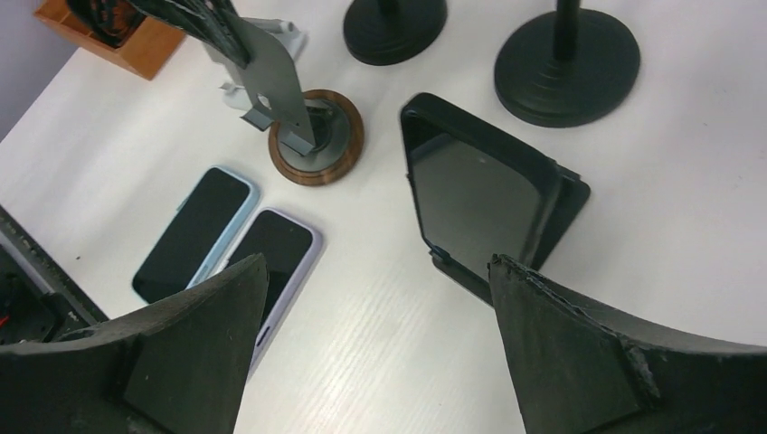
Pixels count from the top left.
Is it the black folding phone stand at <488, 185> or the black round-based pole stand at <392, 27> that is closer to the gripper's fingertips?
The black folding phone stand

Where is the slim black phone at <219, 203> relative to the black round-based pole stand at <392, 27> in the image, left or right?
Left

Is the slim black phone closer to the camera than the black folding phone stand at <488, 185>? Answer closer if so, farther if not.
Farther

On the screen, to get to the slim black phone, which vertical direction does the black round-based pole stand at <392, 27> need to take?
Down

